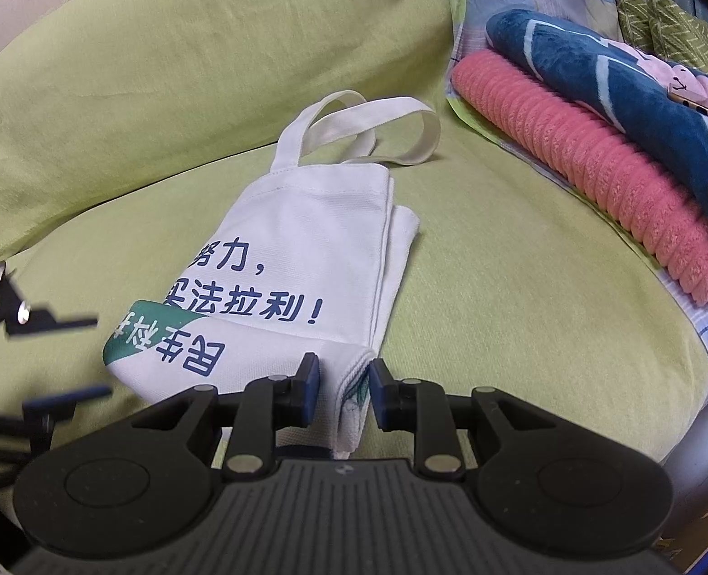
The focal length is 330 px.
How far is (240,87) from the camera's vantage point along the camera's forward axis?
1.445 ft

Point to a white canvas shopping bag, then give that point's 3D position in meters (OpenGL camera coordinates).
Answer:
[305,248], at (-0.029, 0.023, -0.199)

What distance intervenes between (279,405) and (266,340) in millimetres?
57

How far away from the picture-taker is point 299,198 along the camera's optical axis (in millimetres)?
221

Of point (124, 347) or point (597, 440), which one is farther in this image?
point (124, 347)

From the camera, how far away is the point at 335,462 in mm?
60

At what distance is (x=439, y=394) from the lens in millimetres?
92

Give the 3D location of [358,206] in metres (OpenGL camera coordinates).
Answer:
(0.003, 0.053, -0.217)

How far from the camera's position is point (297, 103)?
0.487m

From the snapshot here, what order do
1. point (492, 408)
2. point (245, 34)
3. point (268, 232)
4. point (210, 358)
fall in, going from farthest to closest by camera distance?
point (245, 34) > point (268, 232) > point (210, 358) > point (492, 408)

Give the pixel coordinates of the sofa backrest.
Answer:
[169, 85]

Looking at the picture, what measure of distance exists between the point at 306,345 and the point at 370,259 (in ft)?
0.234

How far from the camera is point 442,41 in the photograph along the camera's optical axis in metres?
0.485

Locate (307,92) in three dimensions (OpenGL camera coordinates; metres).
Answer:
(-0.071, 0.321, -0.481)

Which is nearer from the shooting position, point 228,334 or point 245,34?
point 228,334

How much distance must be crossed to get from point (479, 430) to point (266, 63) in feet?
1.810

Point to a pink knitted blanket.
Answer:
(591, 176)

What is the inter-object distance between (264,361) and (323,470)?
9.1cm

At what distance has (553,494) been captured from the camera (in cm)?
4.4

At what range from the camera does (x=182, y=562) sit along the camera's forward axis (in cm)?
3.1
